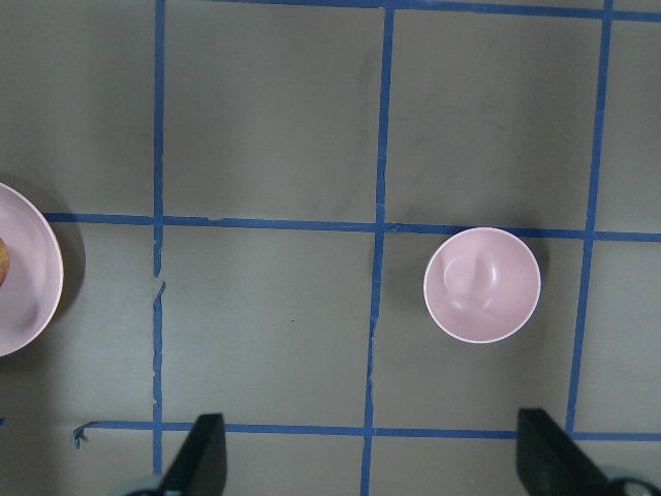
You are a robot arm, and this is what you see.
is pixel x=633, y=133 closer than 30 cm to the camera
(Y/N) N.
what is distance of pixel x=1, y=213 to the camera
I need it in cm. Roughly is fine. 51 cm from the camera.
depth of pixel x=29, y=215
I need it in cm. Roughly is fine. 50 cm from the camera.
